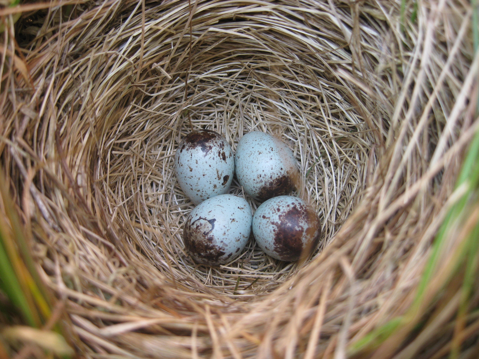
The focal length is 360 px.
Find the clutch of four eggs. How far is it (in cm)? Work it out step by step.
Location: (233, 211)
Endpoints: (179, 145), (310, 249)
Apparent size = √((310 − 179)² + (249 − 145)²) = 167 px
Actual size ≈ 4.6 cm
Depth = focal length × actual size / apparent size = 360 × 4.6 / 167 = 9.9 cm
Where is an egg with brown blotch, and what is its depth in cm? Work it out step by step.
Location: (218, 229)
Endpoints: (193, 258), (244, 198)
Apparent size = √((244 − 193)² + (258 − 198)²) = 79 px
Actual size ≈ 2.1 cm
Depth = focal length × actual size / apparent size = 360 × 2.1 / 79 = 9.6 cm
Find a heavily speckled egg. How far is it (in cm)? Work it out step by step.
Location: (204, 165)
Endpoints: (202, 200), (204, 130)
Apparent size = √((204 − 202)² + (200 − 130)²) = 70 px
Actual size ≈ 2.0 cm
Depth = focal length × actual size / apparent size = 360 × 2.0 / 70 = 10.3 cm
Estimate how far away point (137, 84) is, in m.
0.10
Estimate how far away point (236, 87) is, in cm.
11.1
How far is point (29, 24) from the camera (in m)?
0.08
